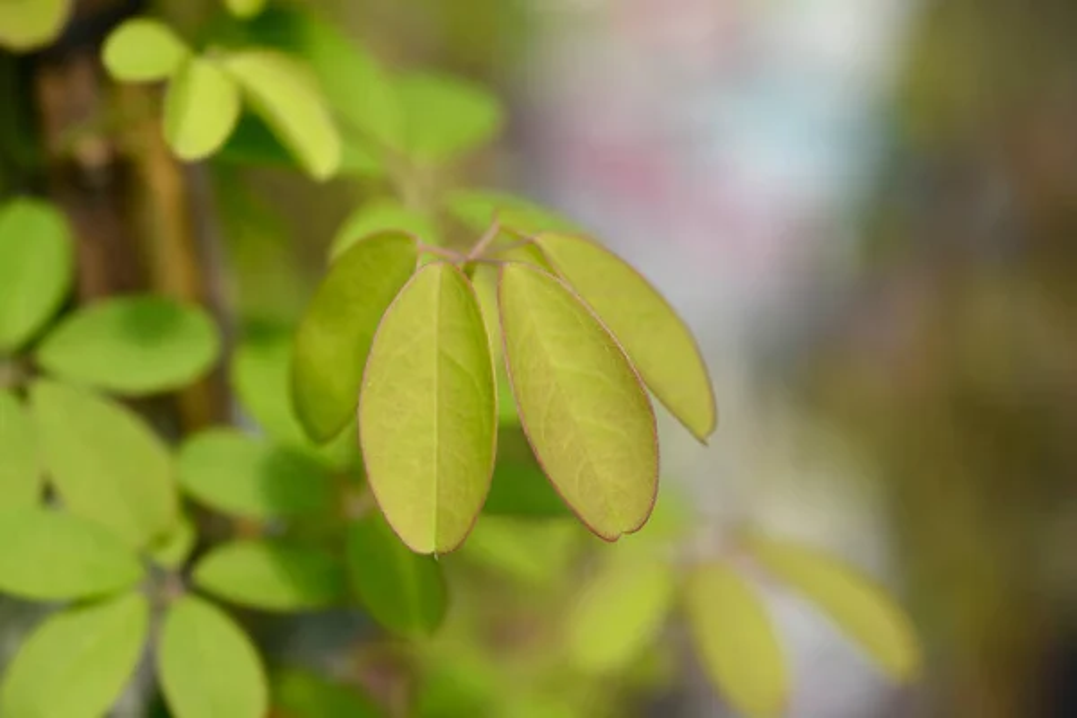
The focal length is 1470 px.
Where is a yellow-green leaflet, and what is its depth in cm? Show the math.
Position in the image: (431, 410)
Edge pixels: (428, 550), (438, 262)
Apparent size = sqrt((438 - 428)^2 + (550 - 262)^2) = 288 px
Actual size: about 3.8 cm
Depth = focal length * actual size / apparent size = 1470 * 3.8 / 288 = 19.4 cm
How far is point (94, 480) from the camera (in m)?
0.238
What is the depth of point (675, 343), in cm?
21.6
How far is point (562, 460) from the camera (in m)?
0.193
